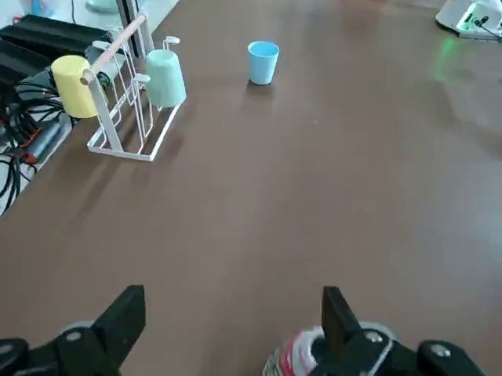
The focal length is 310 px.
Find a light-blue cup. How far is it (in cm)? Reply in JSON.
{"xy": [262, 52], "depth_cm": 77.4}
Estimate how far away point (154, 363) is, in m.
0.39
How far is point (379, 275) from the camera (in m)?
0.48
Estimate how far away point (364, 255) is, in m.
0.50
